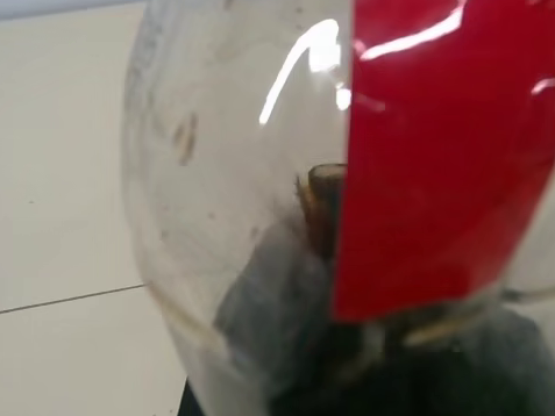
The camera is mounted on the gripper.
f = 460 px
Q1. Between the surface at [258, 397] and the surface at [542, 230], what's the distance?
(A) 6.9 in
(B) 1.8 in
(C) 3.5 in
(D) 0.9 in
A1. A

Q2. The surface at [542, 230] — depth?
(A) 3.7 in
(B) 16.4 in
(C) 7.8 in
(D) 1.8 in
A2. C

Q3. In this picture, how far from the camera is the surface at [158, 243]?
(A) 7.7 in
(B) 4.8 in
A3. A

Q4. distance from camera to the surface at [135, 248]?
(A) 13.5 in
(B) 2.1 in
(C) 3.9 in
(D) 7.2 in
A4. D

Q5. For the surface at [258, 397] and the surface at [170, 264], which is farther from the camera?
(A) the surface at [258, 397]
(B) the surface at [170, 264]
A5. B

